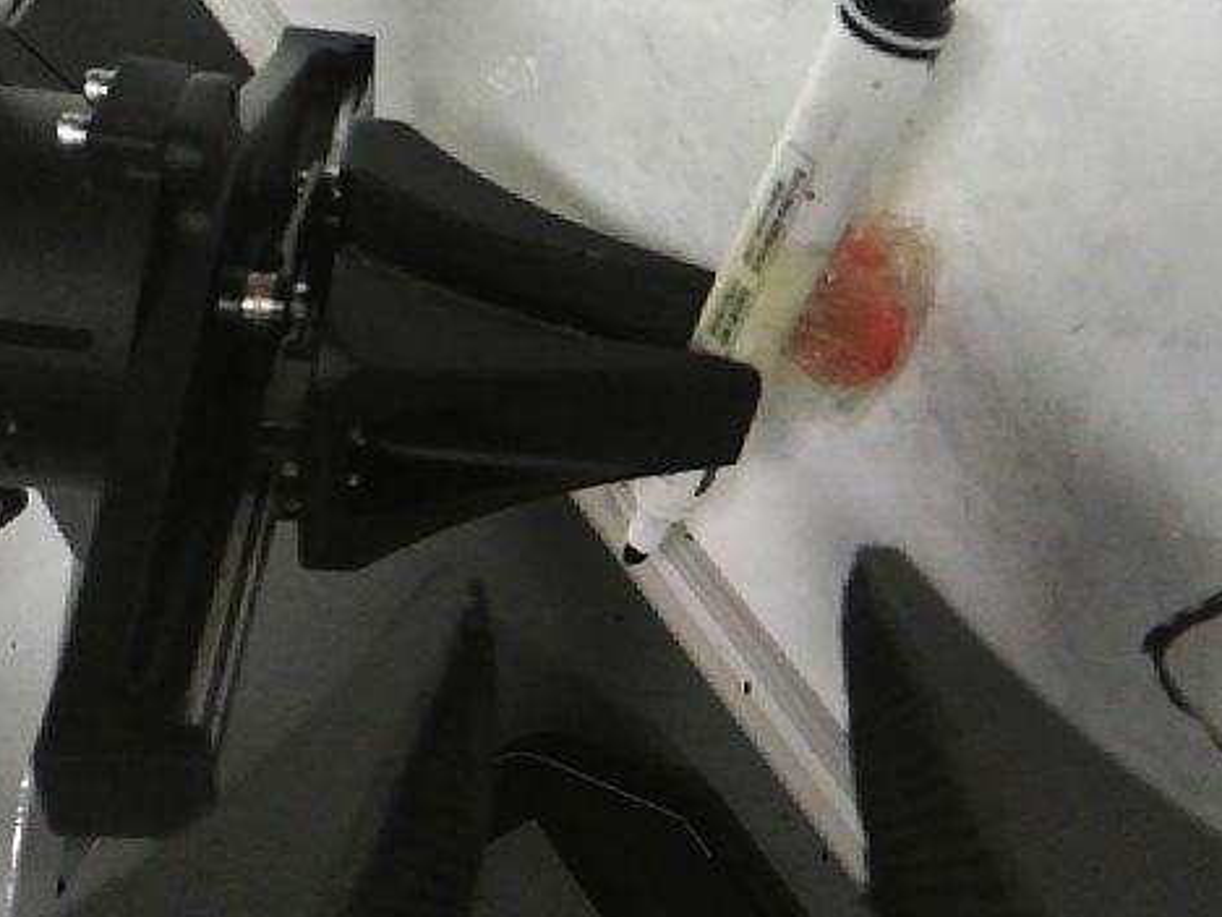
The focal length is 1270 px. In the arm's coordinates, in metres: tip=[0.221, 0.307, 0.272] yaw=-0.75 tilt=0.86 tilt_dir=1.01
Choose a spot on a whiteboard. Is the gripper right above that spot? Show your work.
Whiteboard: pixel (1186, 160)
Going straight down, the gripper lands at: (836, 820)
Error right in the picture ≈ 0.067 m
Error up in the picture ≈ 0.072 m
Picture right, in the arm's axes = (cos(yaw), sin(yaw)) = (cos(-0.75), sin(-0.75)) = (0.732, -0.682)
Picture up, in the arm's axes = (-sin(yaw), cos(yaw)) = (0.682, 0.732)
Move = error right × picture right + error up × picture up = 0.067 × (0.732, -0.682) + 0.072 × (0.682, 0.732) = (0.098, 0.007) m
Target = tip + move = (0.221, 0.307) + (0.098, 0.007) = (0.319, 0.314) m
Distance to move = √(0.098² + 0.007²) = 0.098 m
Lined up (within 0.02 m)? 0.098 ≥ 0.02, so no
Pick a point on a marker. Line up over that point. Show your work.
Marker: pixel (891, 24)
Going straight down, the gripper lands at: (836, 820)
Error right in the picture ≈ 0.029 m
Error up in the picture ≈ 0.093 m
Picture right, in the arm's axes = (cos(yaw), sin(yaw)) = (cos(-0.75), sin(-0.75)) = (0.732, -0.682)
Picture up, in the arm's axes = (-sin(yaw), cos(yaw)) = (0.682, 0.732)
Move = error right × picture right + error up × picture up = 0.029 × (0.732, -0.682) + 0.093 × (0.682, 0.732) = (0.085, 0.048) m
Target = tip + move = (0.221, 0.307) + (0.085, 0.048) = (0.306, 0.355) m
Distance to move = √(0.085² + 0.048²) = 0.098 m
Lined up before moving (within 0.02 m)? 0.098 ≥ 0.02, so no
